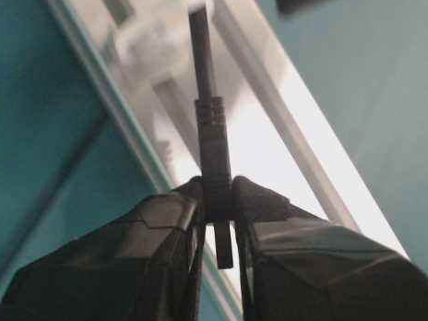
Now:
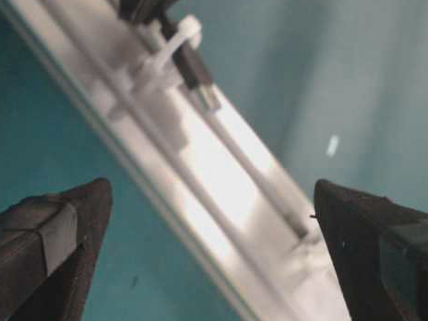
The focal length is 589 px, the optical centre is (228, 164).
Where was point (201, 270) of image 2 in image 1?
out of view
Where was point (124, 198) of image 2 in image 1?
out of view
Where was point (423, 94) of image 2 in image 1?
out of view
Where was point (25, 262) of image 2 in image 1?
on the gripper
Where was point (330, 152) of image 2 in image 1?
out of view
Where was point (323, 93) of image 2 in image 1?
out of view
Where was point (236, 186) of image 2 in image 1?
out of view
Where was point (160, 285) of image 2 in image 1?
out of view
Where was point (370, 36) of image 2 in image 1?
out of view
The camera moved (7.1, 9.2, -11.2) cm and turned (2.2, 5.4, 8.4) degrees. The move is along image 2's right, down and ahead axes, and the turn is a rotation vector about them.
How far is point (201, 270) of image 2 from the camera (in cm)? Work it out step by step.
Match in image 1: out of view, so can't triangulate
Estimated depth ≈ 29.4 cm
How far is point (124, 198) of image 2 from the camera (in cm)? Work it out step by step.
Match in image 1: out of view, so can't triangulate
Estimated depth ≈ 29.8 cm
